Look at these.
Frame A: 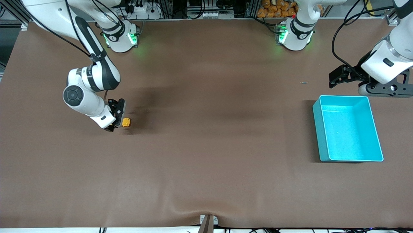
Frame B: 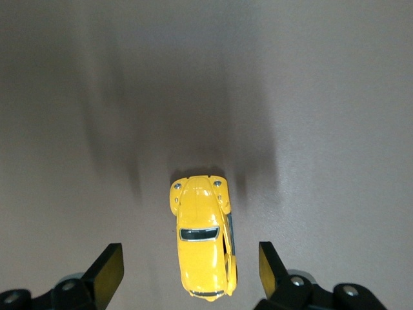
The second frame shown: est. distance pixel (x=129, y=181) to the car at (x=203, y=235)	0.086m
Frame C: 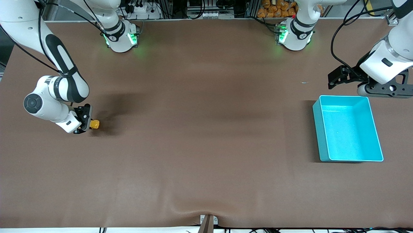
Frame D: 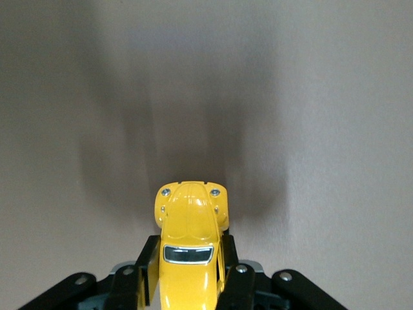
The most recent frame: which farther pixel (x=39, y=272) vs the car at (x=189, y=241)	Pixel (x=39, y=272)
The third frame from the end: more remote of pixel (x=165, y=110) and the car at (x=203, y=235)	Pixel (x=165, y=110)
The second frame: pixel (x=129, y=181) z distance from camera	0.210m
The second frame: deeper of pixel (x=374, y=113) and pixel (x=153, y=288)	Pixel (x=153, y=288)
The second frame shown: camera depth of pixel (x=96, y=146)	0.209m
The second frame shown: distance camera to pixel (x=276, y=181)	0.196m
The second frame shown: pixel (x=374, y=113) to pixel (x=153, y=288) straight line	0.231m
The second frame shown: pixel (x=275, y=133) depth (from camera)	0.191m
